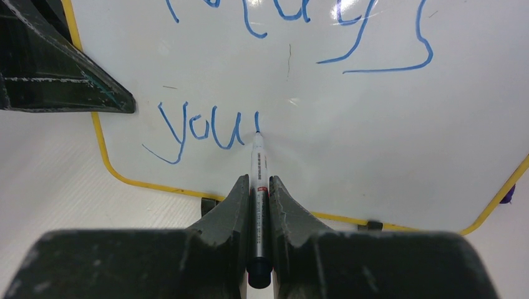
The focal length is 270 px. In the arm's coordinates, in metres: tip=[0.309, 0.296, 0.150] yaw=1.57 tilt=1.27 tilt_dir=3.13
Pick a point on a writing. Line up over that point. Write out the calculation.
Writing: pixel (181, 137)
Going straight down, the gripper lands at: (260, 180)
Error right in the picture ~ -0.063 m
Error up in the picture ~ 0.053 m
Picture right, in the arm's axes = (cos(yaw), sin(yaw)) = (cos(1.57), sin(1.57)) = (0.001, 1.000)
Picture up, in the arm's axes = (-sin(yaw), cos(yaw)) = (-1.000, 0.001)
Move = error right * picture right + error up * picture up = -0.063 * (0.001, 1.000) + 0.053 * (-1.000, 0.001) = (-0.053, -0.063) m
New position = tip + move = (0.309, 0.296) + (-0.053, -0.063) = (0.256, 0.233) m
Length of the move = sqrt((-0.053)**2 + (-0.063)**2) = 0.082 m
Lined up before the move (within 0.02 m)? 0.082 >= 0.02, so no
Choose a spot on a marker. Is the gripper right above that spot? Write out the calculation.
Marker: pixel (259, 250)
Going straight down, the gripper lands at: (260, 180)
Error right in the picture ~ -0.002 m
Error up in the picture ~ -0.038 m
Picture right, in the arm's axes = (cos(yaw), sin(yaw)) = (cos(1.57), sin(1.57)) = (0.001, 1.000)
Picture up, in the arm's axes = (-sin(yaw), cos(yaw)) = (-1.000, 0.001)
Move = error right * picture right + error up * picture up = -0.002 * (0.001, 1.000) + (-0.038) * (-1.000, 0.001) = (0.038, -0.002) m
New position = tip + move = (0.309, 0.296) + (0.038, -0.002) = (0.347, 0.294) m
Length of the move = sqrt(0.038**2 + (-0.002)**2) = 0.038 m
Lined up (within 0.02 m)? 0.038 >= 0.02, so no
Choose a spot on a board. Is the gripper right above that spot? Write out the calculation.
Board: pixel (377, 85)
Going straight down, the gripper lands at: (260, 180)
Error right in the picture ~ 0.077 m
Error up in the picture ~ 0.065 m
Picture right, in the arm's axes = (cos(yaw), sin(yaw)) = (cos(1.57), sin(1.57)) = (0.001, 1.000)
Picture up, in the arm's axes = (-sin(yaw), cos(yaw)) = (-1.000, 0.001)
Move = error right * picture right + error up * picture up = 0.077 * (0.001, 1.000) + 0.065 * (-1.000, 0.001) = (-0.065, 0.077) m
New position = tip + move = (0.309, 0.296) + (-0.065, 0.077) = (0.244, 0.373) m
Length of the move = sqrt((-0.065)**2 + 0.077**2) = 0.101 m
Lined up (within 0.02 m)? 0.101 >= 0.02, so no
